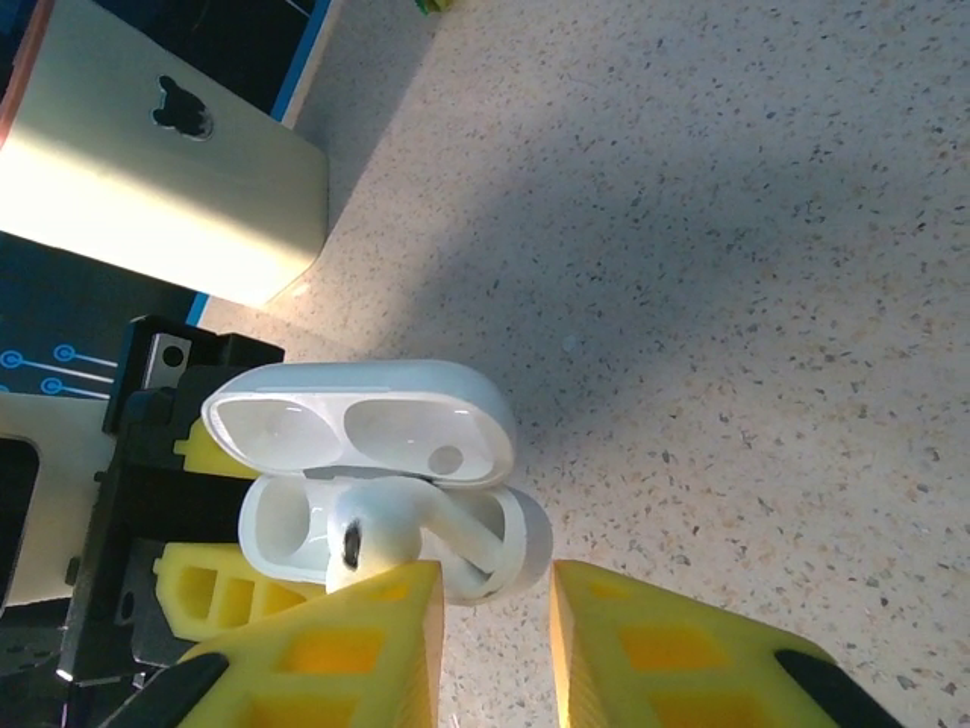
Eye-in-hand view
- L/R of the white box seen at (152, 167) w.r.t. gripper: left
- the case seen at (513, 549) L-R distance from jaws: 0.003 m to the right
- the white box seen at (152, 167) vertical offset from gripper line, tool frame: 0.023 m up
- gripper advance to level with the case seen at (513, 549): 0.009 m
